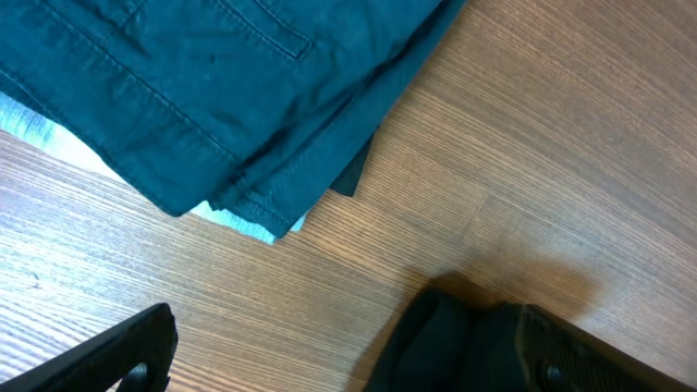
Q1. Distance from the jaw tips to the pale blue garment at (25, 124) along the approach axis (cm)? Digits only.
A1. 13

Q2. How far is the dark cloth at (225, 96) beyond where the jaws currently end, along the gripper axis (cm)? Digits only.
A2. 9

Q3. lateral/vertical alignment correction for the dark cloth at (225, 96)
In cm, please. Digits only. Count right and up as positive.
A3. [-6, +4]

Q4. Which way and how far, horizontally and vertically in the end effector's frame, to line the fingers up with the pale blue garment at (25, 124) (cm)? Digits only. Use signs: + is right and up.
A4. [-18, +2]

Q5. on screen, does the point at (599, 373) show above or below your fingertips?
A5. below

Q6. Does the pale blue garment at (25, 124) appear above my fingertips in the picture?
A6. yes

